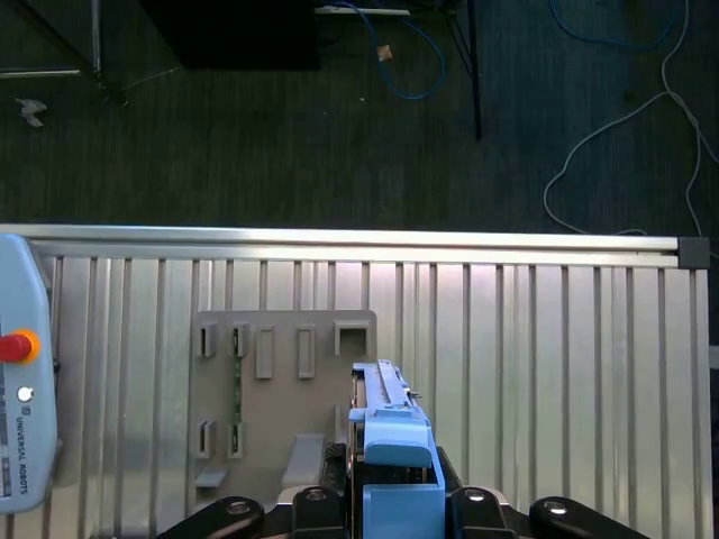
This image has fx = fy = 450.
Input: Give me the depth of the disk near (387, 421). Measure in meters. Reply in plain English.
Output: 0.13 m or so.
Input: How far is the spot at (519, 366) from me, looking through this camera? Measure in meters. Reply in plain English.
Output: The camera is 0.52 m from the spot at (519, 366).
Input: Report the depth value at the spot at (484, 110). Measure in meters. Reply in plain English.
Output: Roughly 1.40 m from the viewpoint.
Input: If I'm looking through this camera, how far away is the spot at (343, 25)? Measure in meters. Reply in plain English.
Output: It's 1.40 m away.
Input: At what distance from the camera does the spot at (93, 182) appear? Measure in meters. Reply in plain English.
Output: Estimated at 1.35 m.
